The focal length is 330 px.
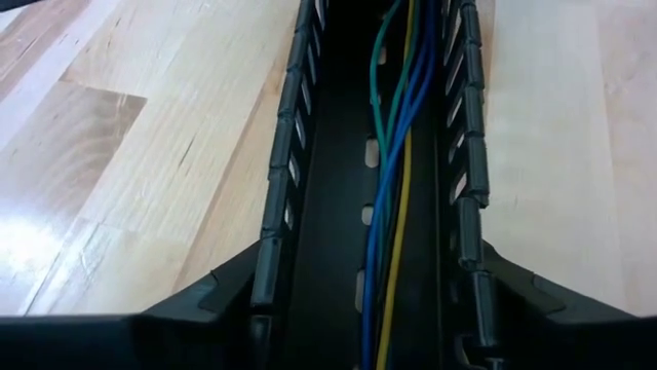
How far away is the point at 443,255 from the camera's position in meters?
0.097

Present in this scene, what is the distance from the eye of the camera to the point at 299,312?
0.095 metres

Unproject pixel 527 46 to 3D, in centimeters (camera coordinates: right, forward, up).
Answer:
(7.0, 11.8, 5.1)

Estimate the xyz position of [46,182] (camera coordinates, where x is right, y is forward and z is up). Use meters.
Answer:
(-0.092, 0.106, 0.002)

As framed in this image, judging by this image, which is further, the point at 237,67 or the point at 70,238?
the point at 237,67

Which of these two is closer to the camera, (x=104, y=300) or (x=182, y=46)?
(x=104, y=300)

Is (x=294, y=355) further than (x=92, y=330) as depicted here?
Yes

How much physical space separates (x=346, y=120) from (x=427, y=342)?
0.241 ft

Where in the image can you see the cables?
(395, 154)

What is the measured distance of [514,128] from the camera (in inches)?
4.22

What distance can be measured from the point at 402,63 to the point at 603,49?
0.231ft

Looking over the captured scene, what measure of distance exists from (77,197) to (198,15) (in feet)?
0.258

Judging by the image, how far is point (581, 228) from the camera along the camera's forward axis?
94 mm

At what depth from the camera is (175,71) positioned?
0.392ft

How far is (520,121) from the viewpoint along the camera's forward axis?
108 millimetres

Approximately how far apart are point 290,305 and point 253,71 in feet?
0.266

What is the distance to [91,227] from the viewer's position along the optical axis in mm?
101

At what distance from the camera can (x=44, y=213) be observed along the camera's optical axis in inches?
4.03
